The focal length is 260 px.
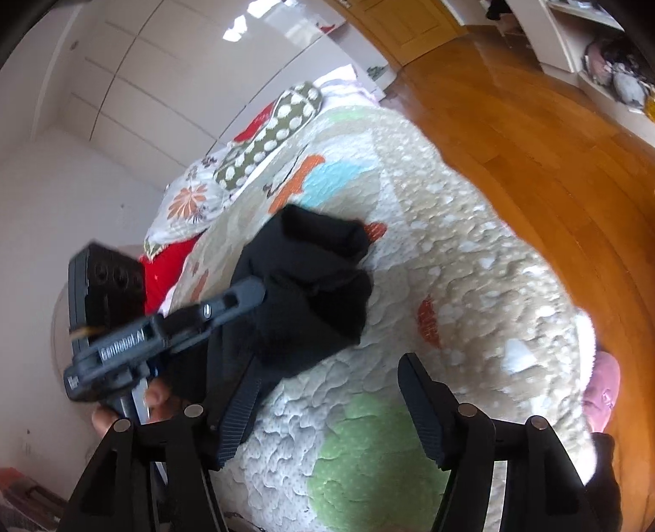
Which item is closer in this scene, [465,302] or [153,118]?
[465,302]

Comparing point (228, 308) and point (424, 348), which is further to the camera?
point (228, 308)

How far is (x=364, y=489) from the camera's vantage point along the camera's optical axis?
0.093 metres

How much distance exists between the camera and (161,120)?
178.1cm

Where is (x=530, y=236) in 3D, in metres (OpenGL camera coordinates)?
(0.564, 0.096, -0.571)

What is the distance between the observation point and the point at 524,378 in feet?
0.295

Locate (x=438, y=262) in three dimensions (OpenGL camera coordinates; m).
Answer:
(0.077, 0.004, -0.173)

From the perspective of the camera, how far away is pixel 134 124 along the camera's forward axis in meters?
1.728

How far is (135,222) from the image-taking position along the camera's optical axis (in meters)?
1.928

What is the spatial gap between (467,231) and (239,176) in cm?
72.9

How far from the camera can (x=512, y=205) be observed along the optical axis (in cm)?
65.8

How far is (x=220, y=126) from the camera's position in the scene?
195.0 cm

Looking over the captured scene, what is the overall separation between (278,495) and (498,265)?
218 mm

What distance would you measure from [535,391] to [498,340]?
0.034m

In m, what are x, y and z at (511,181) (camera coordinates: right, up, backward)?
(0.612, 0.298, -0.694)

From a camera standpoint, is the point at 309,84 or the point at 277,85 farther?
the point at 277,85

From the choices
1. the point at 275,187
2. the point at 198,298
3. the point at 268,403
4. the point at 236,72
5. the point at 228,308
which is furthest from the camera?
the point at 236,72

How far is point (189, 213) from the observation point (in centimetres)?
83.4

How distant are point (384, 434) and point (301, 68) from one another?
2.282 metres

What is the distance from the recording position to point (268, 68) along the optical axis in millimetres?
1627

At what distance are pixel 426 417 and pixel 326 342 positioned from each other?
0.089m

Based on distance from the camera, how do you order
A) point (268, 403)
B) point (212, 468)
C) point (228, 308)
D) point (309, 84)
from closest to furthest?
point (212, 468) → point (228, 308) → point (268, 403) → point (309, 84)

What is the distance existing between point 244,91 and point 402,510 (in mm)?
2400
